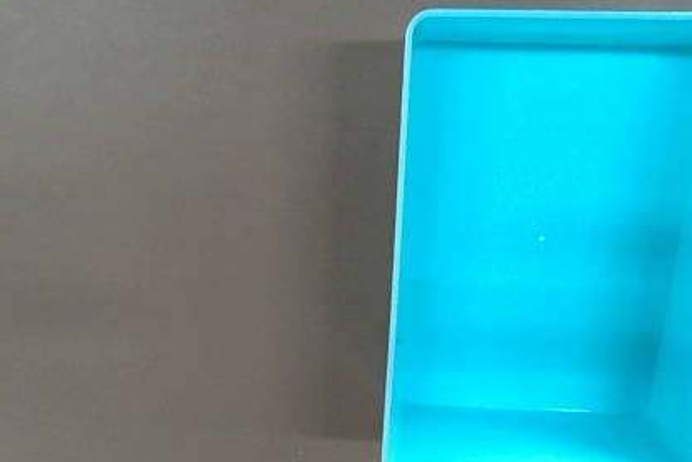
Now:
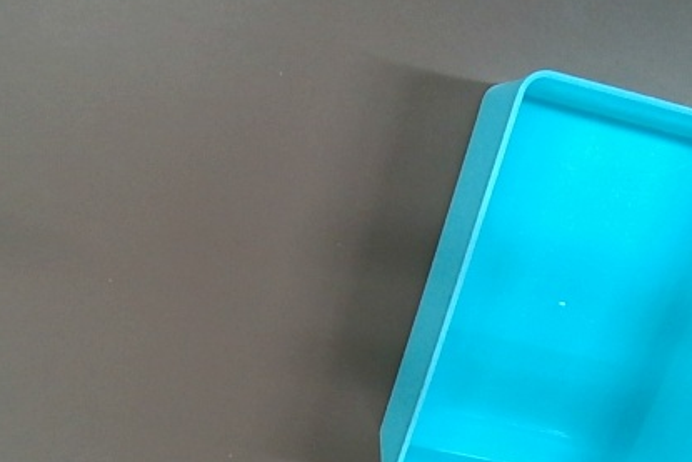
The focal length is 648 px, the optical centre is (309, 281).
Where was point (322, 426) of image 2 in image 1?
[333, 399]
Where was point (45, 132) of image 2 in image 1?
[31, 175]
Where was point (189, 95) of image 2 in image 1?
[142, 116]
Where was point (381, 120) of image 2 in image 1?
[317, 99]
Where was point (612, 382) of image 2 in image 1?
[615, 309]
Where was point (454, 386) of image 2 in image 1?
[451, 340]
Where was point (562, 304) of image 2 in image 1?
[541, 239]
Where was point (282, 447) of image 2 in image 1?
[300, 426]
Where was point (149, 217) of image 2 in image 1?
[133, 232]
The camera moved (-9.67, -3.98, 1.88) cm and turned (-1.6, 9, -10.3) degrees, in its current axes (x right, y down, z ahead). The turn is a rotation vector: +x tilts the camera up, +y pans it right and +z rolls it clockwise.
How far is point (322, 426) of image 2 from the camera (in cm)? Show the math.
Same point in image 1: (333, 399)
Lens distortion: small
Corrected for the turn = (333, 399) rotated by (1.6, -9, 10.3) degrees = (211, 375)
Disparity in x = 211 - 322 = -111 px
Pixels from centre = 211 - 309 = -98 px
Depth = (focal length · move right - pixels from centre · move ahead) / disparity = (648 · (-9.67) - (-98) · 1.88) / (-111) = (-6266.16 - (-184.24)) / (-111) = -6081.92 / (-111) = 54.8 cm
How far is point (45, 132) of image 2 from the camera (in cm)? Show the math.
Same point in image 1: (31, 175)
Lens distortion: small
Corrected for the turn = (31, 175) rotated by (1.6, -9, 10.3) degrees = (-73, 85)
Disparity in x = -73 - 45 = -118 px
Pixels from centre = -73 - 309 = -382 px
Depth = (focal length · move right - pixels from centre · move ahead) / disparity = (648 · (-9.67) - (-382) · 1.88) / (-118) = (-6266.16 - (-718.16)) / (-118) = -5548 / (-118) = 47.0 cm
